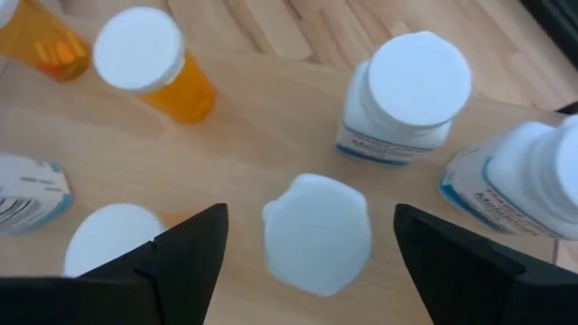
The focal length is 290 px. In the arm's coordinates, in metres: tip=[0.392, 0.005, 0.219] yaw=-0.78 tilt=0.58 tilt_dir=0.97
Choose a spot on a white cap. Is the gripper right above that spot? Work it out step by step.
White cap: at (315, 232)
Spot straight below the gripper: (315, 213)
Offset right in the image ≈ 0.000 m
Offset up in the image ≈ -0.007 m
Image right, in the arm's axes = (cos(yaw), sin(yaw)) = (cos(-0.78), sin(-0.78)) = (0.711, -0.703)
Image up, in the arm's axes = (-sin(yaw), cos(yaw)) = (0.703, 0.711)
Move = offset right × image right + offset up × image up = 0.000 × (0.711, -0.703) + (-0.007) × (0.703, 0.711) = (-0.005, -0.005) m
New position = tip + move = (0.392, 0.005) + (-0.005, -0.005) = (0.387, 0.000) m
Distance to move = √((-0.005)² + (-0.005)²) = 0.007 m
Lined up (within 0.02 m)? 0.007 < 0.02, so yes
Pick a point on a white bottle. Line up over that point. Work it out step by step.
White bottle: at (26, 189)
Spot straight below the gripper: (315, 213)
Offset right in the image ≈ -0.170 m
Offset up in the image ≈ 0.015 m
Image right, in the arm's axes = (cos(yaw), sin(yaw)) = (cos(-0.78), sin(-0.78)) = (0.711, -0.703)
Image up, in the arm's axes = (-sin(yaw), cos(yaw)) = (0.703, 0.711)
Move = offset right × image right + offset up × image up = -0.170 × (0.711, -0.703) + 0.015 × (0.703, 0.711) = (-0.110, 0.130) m
New position = tip + move = (0.392, 0.005) + (-0.110, 0.130) = (0.282, 0.135) m
Distance to move = √((-0.110)² + 0.130²) = 0.170 m
Lined up before moving (within 0.02 m)? 0.170 ≥ 0.02, so no
